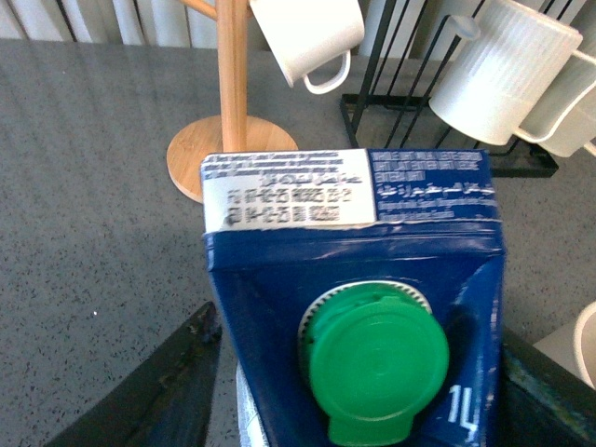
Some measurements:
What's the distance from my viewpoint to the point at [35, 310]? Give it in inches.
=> Along the camera's viewing axis, the point at [35, 310] is 9.9 inches out.
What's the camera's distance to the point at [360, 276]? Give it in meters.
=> The camera sees the point at [360, 276] at a depth of 0.073 meters.
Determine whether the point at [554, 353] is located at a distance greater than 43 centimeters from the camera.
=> No
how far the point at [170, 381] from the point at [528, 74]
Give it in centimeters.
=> The distance of the point at [170, 381] from the point at [528, 74] is about 34.2 centimeters.
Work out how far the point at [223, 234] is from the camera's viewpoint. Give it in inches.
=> The z-distance from the camera to the point at [223, 234] is 2.8 inches.
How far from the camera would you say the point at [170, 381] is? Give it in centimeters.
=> Seen from the camera, the point at [170, 381] lies at a depth of 7.1 centimeters.
